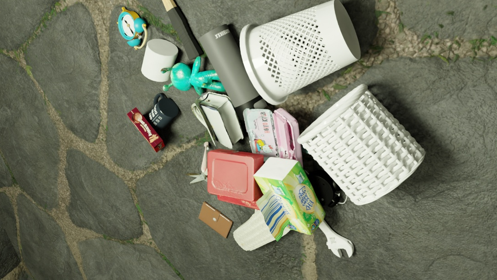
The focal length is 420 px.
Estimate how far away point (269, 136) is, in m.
1.035
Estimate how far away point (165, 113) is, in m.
1.280
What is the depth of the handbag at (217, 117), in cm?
118.3
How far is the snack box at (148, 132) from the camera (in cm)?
134.7
